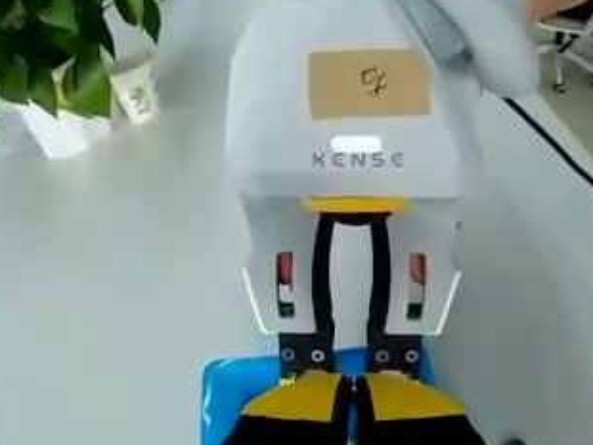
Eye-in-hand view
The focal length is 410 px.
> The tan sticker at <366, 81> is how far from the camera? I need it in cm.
about 8.6cm
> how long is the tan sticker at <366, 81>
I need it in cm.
about 2.6cm
